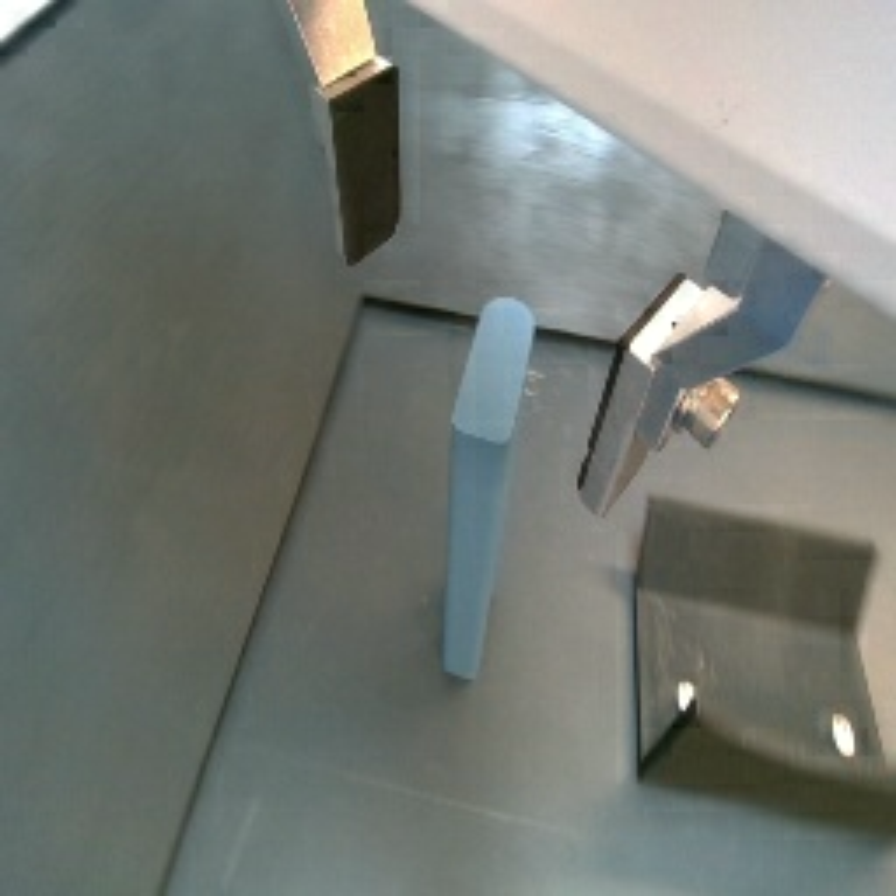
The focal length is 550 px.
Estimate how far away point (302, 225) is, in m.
0.385
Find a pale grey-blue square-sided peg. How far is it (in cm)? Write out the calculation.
Location: (484, 425)
Endpoints: (453, 483), (505, 491)
Size in pixels = √((505 − 453)² + (491 − 483)²) = 53 px
Actual size ≈ 1.8 cm
Distance = focal length × actual size / size in pixels = 550 × 1.8 / 53 = 18.7 cm
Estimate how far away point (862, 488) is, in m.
0.352
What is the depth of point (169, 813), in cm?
24.6
